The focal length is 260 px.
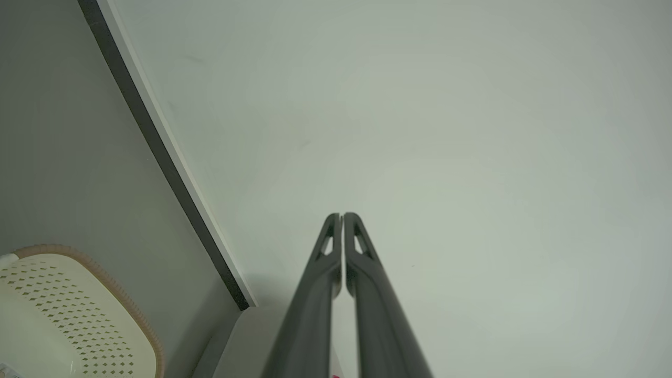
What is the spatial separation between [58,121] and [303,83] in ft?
1.428

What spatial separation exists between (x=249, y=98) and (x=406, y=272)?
0.617m

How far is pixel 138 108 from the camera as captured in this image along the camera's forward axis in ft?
1.819

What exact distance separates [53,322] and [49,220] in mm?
162

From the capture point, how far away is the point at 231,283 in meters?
0.832

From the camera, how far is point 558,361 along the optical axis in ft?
3.021

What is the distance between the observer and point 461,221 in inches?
25.68

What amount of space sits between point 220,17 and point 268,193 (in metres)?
0.377

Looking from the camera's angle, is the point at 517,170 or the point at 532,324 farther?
the point at 532,324

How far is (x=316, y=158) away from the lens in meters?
0.593

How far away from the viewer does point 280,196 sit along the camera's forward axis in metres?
0.654

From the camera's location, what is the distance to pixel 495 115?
20.41 inches

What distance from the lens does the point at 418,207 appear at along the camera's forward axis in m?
0.641

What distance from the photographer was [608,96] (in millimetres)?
479

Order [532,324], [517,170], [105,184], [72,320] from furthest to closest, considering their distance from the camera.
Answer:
[532,324]
[517,170]
[105,184]
[72,320]

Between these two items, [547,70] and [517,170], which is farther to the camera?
[517,170]

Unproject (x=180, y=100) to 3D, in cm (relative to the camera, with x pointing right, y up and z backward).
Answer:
(-33.4, 21.7, -54.7)

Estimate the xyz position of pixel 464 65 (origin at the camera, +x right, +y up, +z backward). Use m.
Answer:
(0.247, 0.256, -0.479)

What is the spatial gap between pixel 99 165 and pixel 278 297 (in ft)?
1.998

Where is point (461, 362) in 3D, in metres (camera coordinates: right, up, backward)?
(0.492, -0.634, -0.966)

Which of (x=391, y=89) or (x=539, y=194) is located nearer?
(x=391, y=89)

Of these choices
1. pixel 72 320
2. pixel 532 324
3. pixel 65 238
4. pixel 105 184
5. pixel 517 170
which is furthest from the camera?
pixel 532 324

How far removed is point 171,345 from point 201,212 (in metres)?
0.333
